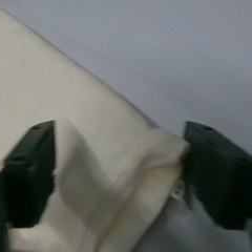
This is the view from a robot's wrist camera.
The camera is separated from the point at x=151, y=50 by 0.141 m.
From the lens, the point at x=163, y=151 is about 0.086 m away.
Relative to the camera, the point at x=236, y=219 sits at a depth of 0.073 m.
